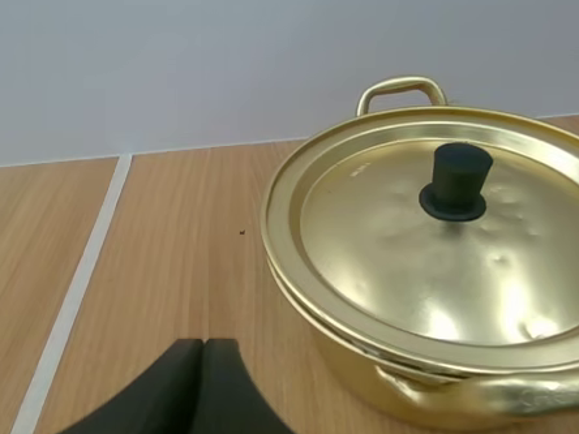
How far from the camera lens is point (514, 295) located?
191 millimetres

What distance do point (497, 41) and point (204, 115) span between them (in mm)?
234

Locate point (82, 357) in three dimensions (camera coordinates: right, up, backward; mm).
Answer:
(-113, -77, -268)

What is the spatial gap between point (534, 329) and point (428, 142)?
0.13 meters

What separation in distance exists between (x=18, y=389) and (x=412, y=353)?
0.21 metres

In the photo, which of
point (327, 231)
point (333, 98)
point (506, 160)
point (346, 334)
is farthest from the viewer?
point (333, 98)

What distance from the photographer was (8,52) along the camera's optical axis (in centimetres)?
38.0

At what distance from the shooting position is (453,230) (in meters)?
0.21

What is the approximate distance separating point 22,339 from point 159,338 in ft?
0.27

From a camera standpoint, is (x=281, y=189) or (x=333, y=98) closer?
(x=281, y=189)

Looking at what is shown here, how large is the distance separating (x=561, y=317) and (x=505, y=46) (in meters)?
0.27

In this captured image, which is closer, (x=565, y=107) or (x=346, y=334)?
(x=346, y=334)

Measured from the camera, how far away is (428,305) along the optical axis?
19.1cm

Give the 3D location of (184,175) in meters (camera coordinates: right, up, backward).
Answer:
(-0.085, 0.033, -0.405)

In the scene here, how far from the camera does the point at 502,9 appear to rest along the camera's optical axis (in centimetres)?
37.7

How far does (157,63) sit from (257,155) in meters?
0.11

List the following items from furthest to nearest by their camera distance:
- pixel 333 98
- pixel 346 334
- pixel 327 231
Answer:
pixel 333 98, pixel 327 231, pixel 346 334

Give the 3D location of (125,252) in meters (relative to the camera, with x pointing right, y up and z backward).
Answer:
(-0.110, -0.024, -0.335)

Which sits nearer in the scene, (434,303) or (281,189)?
(434,303)

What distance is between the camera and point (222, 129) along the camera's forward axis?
0.43 m

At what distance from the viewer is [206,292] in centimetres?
30.2

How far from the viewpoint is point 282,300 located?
0.963 ft

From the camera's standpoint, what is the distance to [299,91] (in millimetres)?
412
